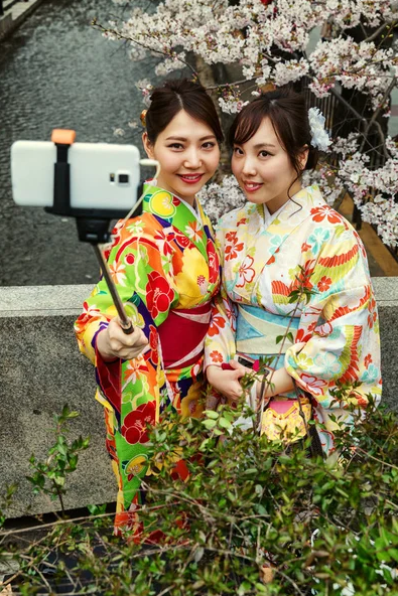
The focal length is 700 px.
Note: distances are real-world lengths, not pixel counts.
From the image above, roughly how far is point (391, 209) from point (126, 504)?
255 centimetres

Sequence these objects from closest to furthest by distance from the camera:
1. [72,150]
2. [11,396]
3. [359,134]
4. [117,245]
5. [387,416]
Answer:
[72,150] < [387,416] < [117,245] < [11,396] < [359,134]

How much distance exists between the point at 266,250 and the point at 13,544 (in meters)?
1.36

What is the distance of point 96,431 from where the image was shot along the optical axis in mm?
3436

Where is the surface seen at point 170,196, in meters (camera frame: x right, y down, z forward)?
(-0.10, -0.37, 2.57)

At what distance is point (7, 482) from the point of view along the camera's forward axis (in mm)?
3553

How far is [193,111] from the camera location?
2435 mm

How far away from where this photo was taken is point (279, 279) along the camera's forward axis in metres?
2.49

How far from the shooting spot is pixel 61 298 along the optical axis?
3246 mm

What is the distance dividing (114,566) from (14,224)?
642cm

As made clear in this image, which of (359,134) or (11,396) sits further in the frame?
(359,134)

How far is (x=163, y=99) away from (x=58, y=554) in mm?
1531

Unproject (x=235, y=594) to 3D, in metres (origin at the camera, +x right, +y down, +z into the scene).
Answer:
(0.08, 0.66, 1.56)

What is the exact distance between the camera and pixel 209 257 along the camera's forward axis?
8.68 ft

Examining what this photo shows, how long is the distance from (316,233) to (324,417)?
675 millimetres

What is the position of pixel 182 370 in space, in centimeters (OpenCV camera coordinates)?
(-6, 28, 267)

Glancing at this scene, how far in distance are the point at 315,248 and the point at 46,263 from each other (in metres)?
4.78

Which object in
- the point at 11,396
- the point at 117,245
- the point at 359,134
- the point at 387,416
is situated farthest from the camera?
the point at 359,134

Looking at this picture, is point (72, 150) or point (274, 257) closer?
point (72, 150)

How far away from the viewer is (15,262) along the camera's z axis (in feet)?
22.6

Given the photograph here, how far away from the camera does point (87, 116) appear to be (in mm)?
10815

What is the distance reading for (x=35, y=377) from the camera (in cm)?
328

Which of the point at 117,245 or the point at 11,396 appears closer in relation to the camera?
the point at 117,245
